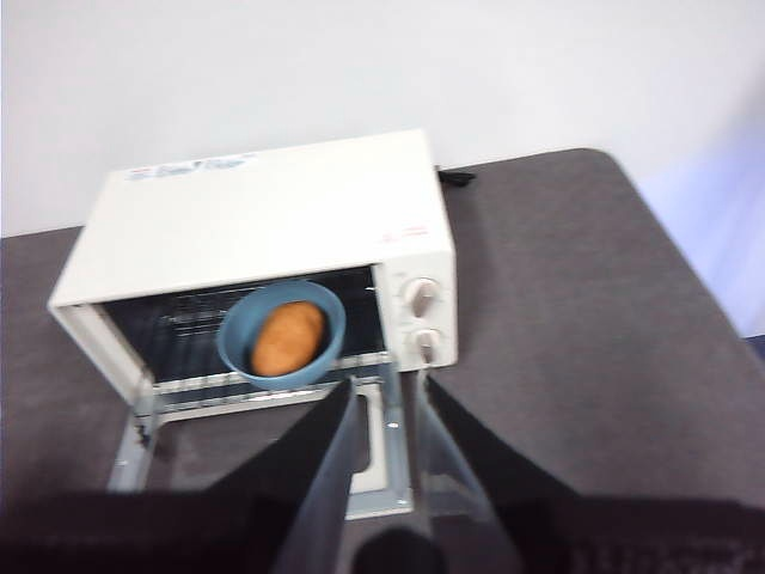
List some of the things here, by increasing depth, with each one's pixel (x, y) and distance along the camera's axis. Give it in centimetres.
- white toaster oven: [145, 289]; 47.2 cm
- brown bread roll: [291, 336]; 51.7 cm
- blue bowl: [238, 331]; 54.9 cm

